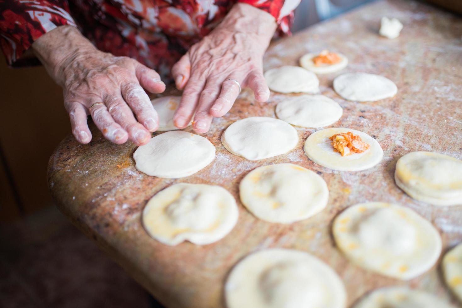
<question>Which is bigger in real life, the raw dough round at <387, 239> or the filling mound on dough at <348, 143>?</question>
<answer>the raw dough round</answer>
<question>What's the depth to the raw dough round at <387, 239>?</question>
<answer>41.0 cm</answer>
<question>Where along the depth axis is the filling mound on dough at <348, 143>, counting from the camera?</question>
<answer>50.0 cm</answer>
